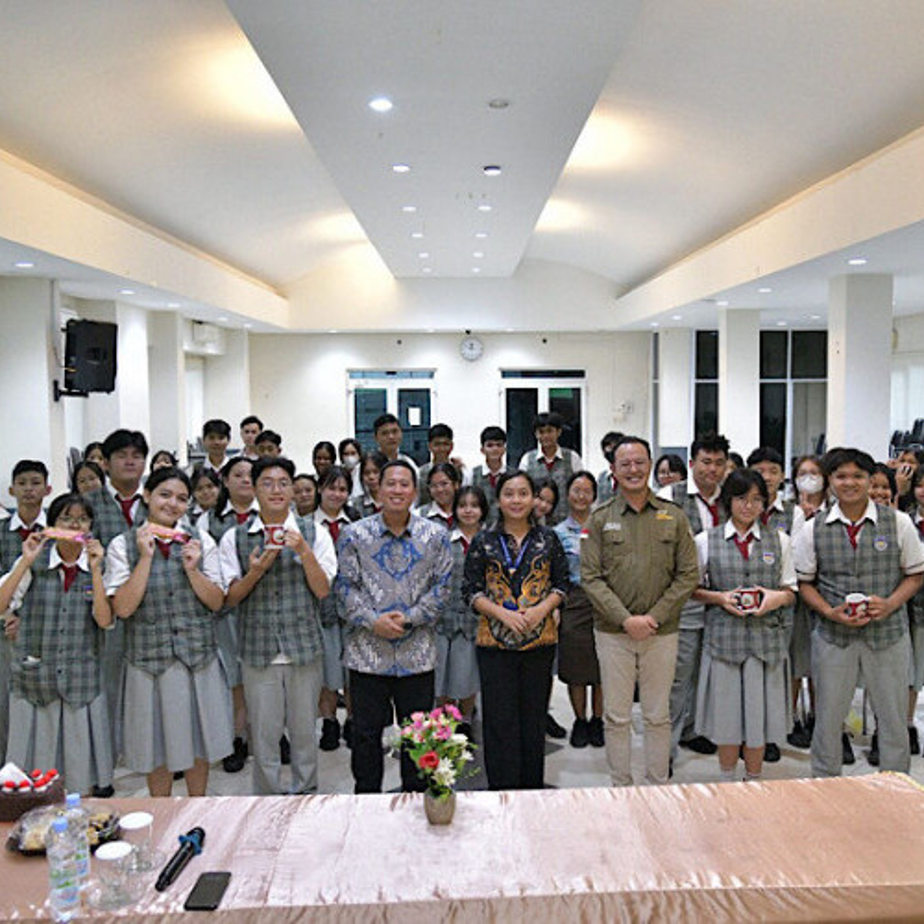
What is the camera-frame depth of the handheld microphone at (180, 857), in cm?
220.1
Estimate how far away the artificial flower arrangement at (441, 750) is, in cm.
239.3
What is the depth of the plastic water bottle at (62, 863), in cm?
201.0
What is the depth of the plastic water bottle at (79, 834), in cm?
218.4
